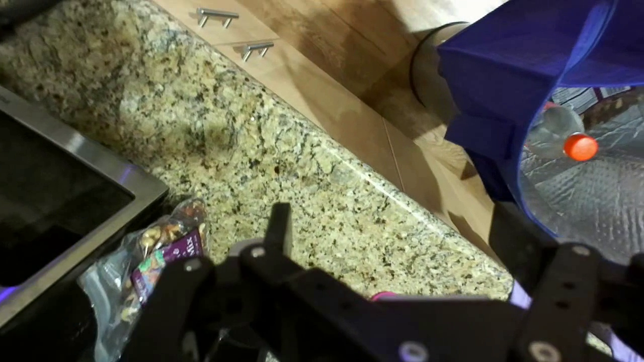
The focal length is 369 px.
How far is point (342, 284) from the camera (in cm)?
9.3
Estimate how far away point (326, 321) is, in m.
0.081
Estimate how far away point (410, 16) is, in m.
1.193
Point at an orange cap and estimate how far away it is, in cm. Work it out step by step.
Pixel: (581, 146)
Edge pixels: (574, 160), (586, 135)
Apparent span = √((586 - 574)² + (160 - 135)²) = 28 px
Physical span ≈ 3.2 cm
Distance = focal length × physical span / apparent span = 369 × 3.2 / 28 = 42.2 cm
